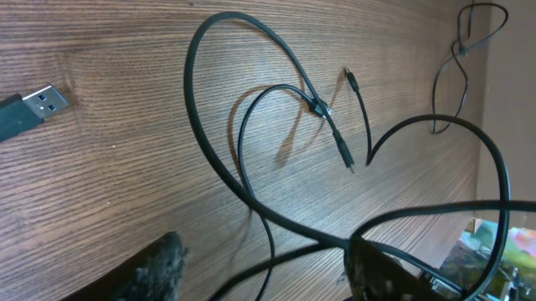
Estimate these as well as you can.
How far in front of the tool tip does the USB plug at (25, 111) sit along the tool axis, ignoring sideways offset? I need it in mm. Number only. 52
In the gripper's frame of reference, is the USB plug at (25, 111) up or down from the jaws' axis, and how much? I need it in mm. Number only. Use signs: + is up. 33
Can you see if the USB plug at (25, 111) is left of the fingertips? yes
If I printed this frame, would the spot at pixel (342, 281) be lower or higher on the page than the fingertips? lower
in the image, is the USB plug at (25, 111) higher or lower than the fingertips higher
